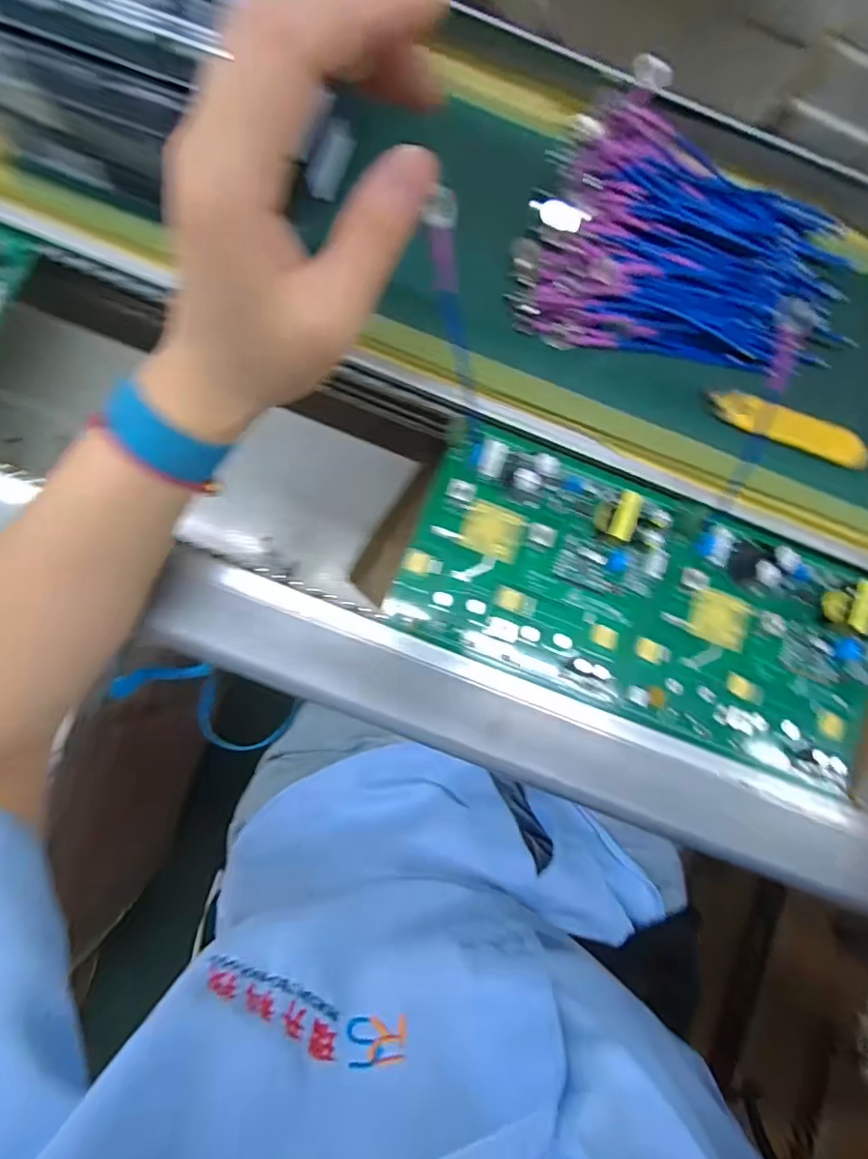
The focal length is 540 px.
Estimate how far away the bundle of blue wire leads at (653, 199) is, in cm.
29.3
